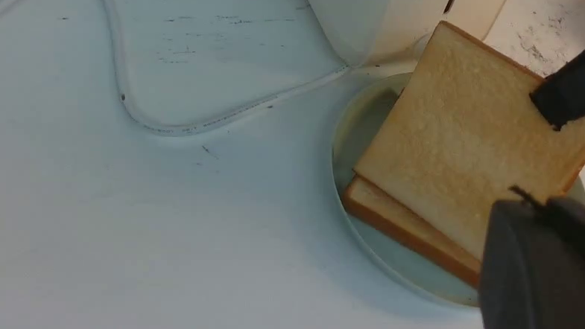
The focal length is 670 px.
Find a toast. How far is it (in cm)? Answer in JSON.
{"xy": [465, 142], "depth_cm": 41.6}
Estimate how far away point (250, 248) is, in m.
0.41
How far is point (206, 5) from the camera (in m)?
0.54
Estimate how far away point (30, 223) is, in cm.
39.4
